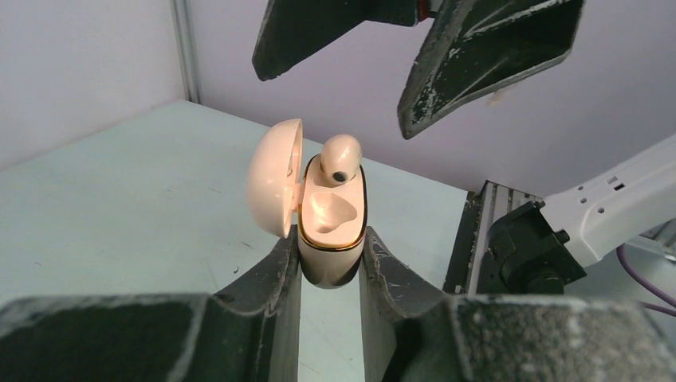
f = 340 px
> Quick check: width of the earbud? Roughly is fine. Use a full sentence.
In reality, the earbud is 15 mm wide.
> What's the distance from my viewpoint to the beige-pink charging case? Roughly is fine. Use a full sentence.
The distance between the camera and the beige-pink charging case comes out to 117 mm.
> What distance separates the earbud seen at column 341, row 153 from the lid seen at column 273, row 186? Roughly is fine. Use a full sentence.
As the crow flies, the earbud seen at column 341, row 153 to the lid seen at column 273, row 186 is 31 mm.
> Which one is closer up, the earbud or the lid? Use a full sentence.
Of the earbud and the lid, nearest the camera position is the lid.
